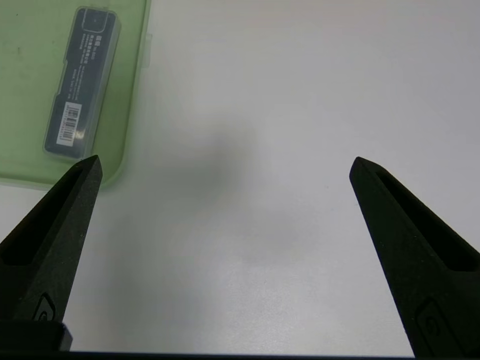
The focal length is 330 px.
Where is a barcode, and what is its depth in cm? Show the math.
Pixel: (69, 124)
Edges: (64, 145), (73, 103)
Span in pixels = √((73 − 64)² + (145 − 103)²) = 43 px
Physical span ≈ 3.4 cm
Depth = focal length × physical span / span in pixels = 330 × 3.4 / 43 = 26.1 cm
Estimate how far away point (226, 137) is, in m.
0.268
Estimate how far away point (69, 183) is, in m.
0.100
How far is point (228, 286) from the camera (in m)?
0.257
